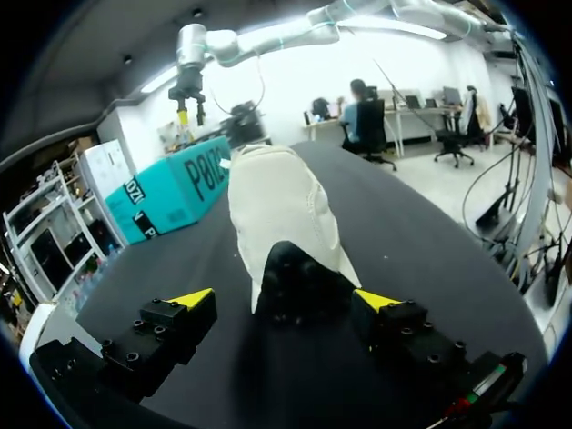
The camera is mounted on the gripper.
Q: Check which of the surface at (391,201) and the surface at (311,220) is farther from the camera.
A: the surface at (391,201)
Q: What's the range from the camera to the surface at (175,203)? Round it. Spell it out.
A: fourteen inches
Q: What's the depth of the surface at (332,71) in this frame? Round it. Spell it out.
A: ninety-nine inches
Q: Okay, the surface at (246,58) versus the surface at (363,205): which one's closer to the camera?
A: the surface at (363,205)
